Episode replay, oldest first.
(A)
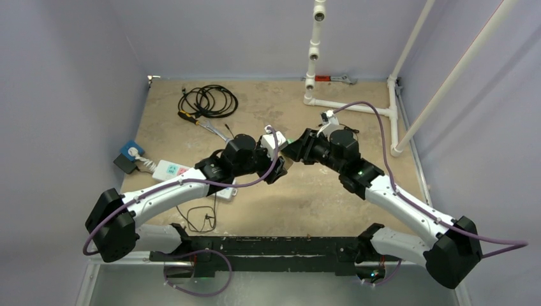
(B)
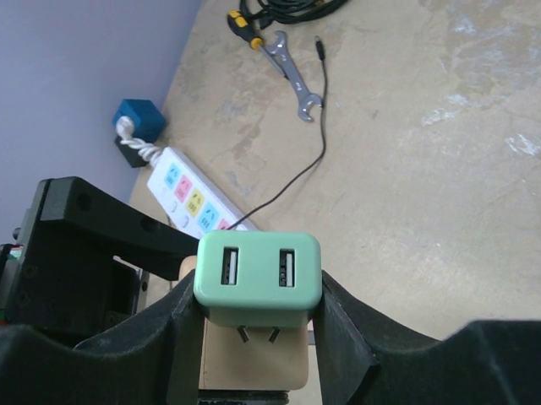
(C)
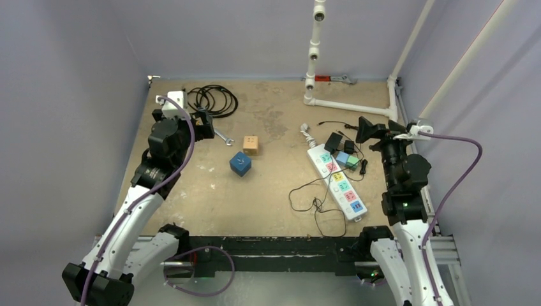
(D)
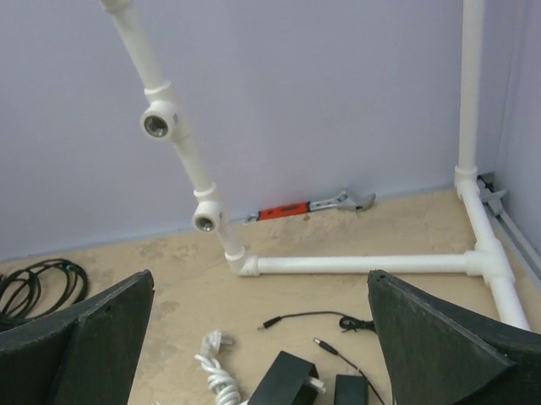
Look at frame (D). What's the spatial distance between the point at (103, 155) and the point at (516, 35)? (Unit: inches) Around 27.1 inches, point to point.
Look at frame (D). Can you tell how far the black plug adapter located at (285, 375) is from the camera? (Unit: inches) That's 15.2 inches.
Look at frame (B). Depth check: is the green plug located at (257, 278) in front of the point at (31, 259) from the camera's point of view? Yes
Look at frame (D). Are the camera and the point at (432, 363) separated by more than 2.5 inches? Yes
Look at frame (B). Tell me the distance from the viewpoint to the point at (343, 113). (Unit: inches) The depth is 16.1 inches.
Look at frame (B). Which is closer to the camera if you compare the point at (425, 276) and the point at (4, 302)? The point at (4, 302) is the nearer one.
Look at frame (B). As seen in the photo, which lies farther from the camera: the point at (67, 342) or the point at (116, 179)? the point at (116, 179)
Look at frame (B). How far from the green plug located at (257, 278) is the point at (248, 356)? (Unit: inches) It's about 2.4 inches.
